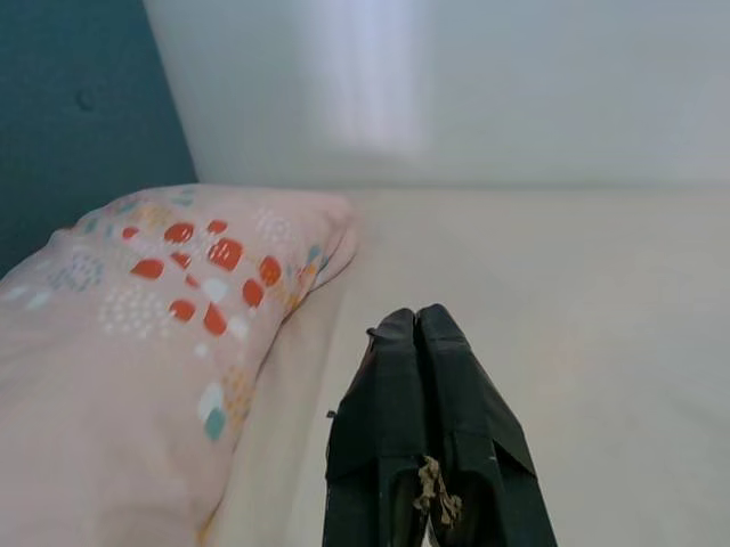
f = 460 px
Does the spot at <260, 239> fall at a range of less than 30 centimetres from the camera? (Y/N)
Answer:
N
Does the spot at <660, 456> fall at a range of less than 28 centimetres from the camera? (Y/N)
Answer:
N
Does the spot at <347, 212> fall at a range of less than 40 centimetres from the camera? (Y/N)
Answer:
N
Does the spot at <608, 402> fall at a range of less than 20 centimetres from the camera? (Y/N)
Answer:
N
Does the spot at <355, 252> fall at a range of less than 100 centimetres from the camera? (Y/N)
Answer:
Y
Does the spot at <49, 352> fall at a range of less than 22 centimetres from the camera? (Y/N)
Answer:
N
